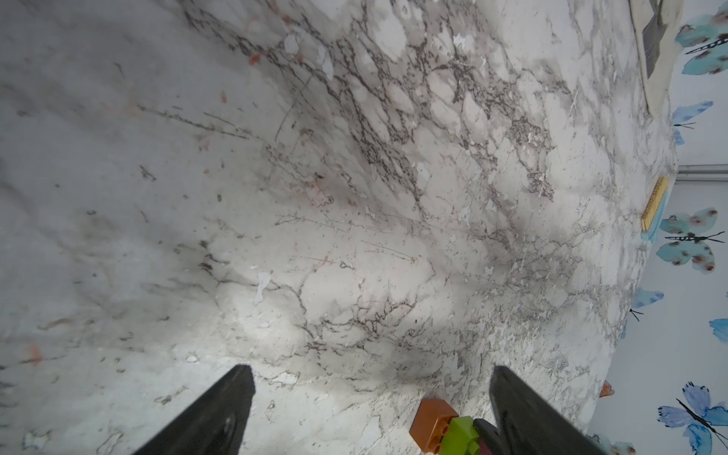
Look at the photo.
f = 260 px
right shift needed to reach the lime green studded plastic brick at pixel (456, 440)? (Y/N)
Y
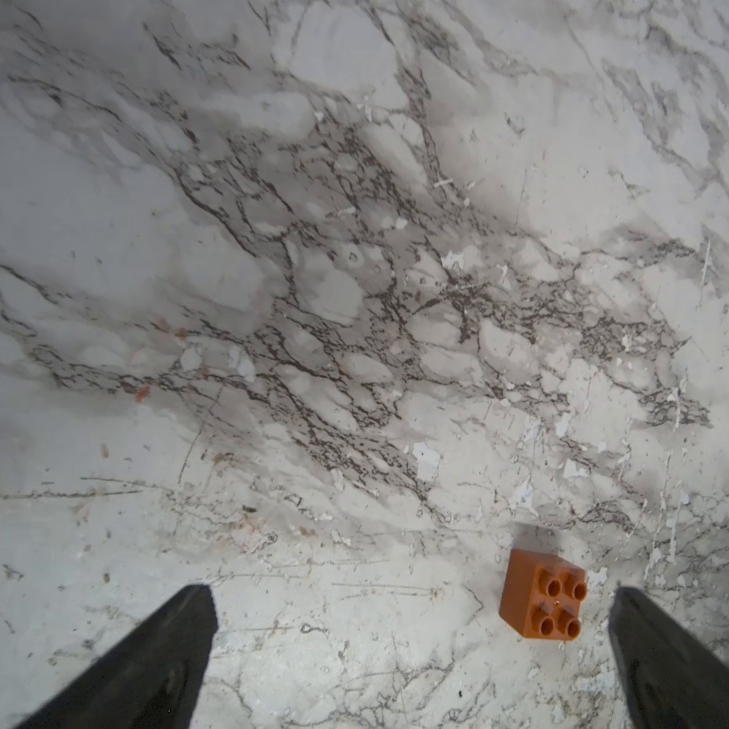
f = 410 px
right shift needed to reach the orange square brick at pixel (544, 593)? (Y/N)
Y
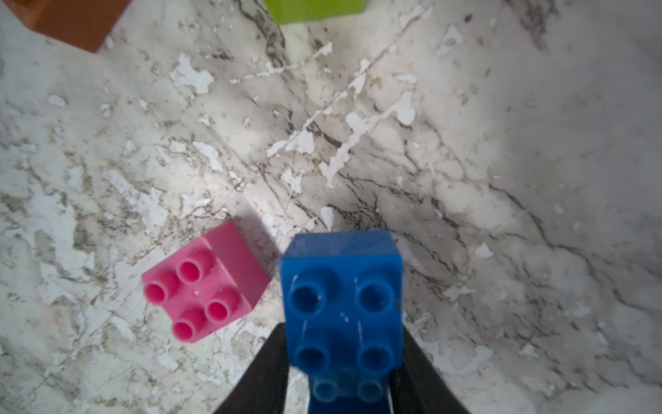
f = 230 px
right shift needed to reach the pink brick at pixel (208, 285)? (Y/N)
N
